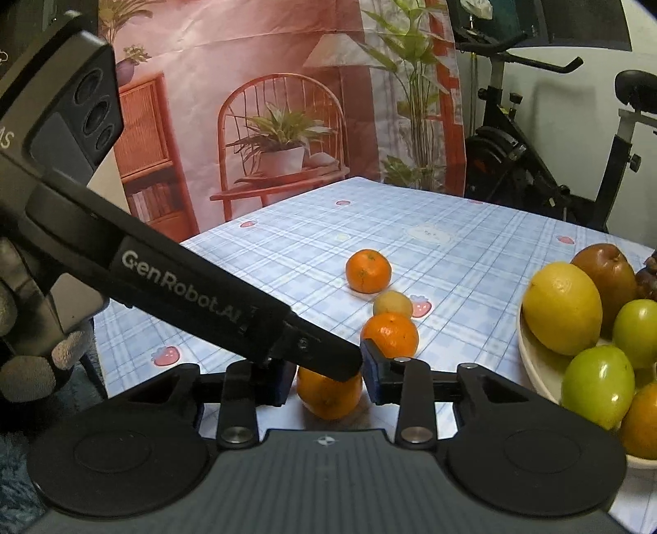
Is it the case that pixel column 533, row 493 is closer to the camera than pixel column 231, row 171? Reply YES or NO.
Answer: YES
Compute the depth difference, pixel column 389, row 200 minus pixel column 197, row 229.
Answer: -42.7cm
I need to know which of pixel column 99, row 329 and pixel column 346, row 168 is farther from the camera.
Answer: pixel column 346, row 168
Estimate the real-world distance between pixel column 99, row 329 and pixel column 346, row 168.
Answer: 89.0cm
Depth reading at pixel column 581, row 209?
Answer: 71.8cm
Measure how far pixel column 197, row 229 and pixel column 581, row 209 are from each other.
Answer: 125.4cm
